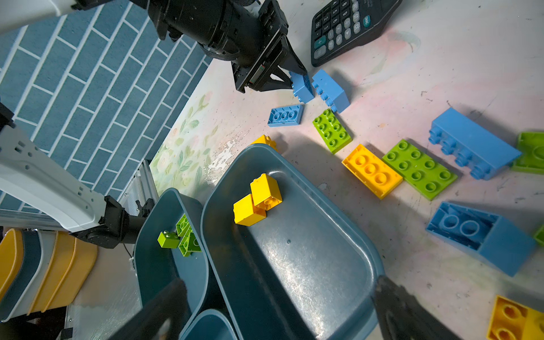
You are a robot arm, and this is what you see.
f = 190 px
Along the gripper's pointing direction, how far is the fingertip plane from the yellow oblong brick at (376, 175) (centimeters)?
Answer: about 13.9 centimeters
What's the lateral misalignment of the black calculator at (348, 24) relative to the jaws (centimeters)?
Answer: 11.9 centimeters to the right
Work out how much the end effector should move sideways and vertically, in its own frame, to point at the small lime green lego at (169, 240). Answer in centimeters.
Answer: 22.0 centimeters to the left, 20.2 centimeters down
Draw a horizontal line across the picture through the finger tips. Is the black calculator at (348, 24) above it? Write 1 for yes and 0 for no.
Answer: 1
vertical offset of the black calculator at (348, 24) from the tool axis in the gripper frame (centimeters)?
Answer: 15.4 centimeters up
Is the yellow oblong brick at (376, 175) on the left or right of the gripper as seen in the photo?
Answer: right
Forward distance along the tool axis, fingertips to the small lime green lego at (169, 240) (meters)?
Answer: about 0.243 meters
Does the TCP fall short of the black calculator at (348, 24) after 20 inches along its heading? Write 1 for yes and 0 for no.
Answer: 0
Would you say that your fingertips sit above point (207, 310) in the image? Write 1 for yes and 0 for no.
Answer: 1
